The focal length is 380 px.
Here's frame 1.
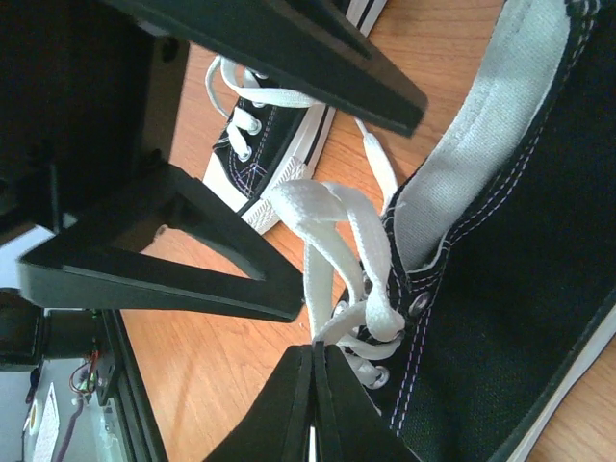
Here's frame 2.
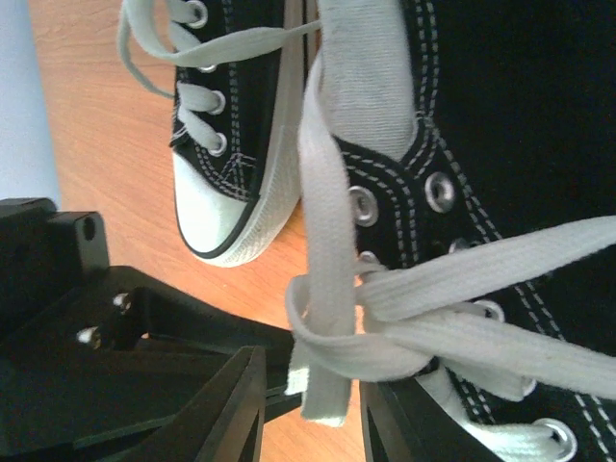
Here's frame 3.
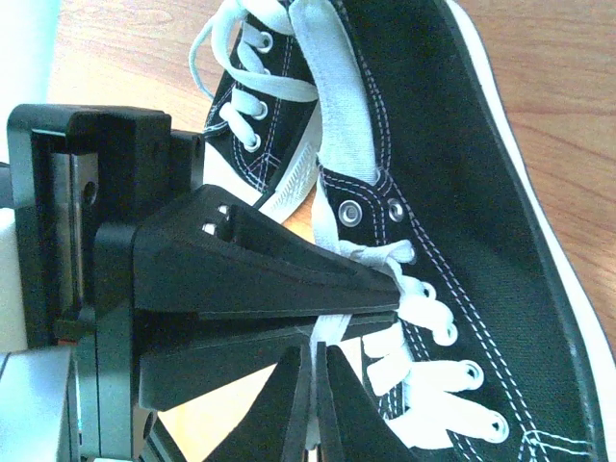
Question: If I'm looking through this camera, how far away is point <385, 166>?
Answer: 15.4 centimetres.

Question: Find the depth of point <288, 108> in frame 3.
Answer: 19.0 centimetres.

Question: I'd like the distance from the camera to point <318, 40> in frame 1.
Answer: 6.4 centimetres.

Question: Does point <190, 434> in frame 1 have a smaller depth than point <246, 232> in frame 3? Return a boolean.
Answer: False

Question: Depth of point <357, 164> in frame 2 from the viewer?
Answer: 9.5 centimetres.

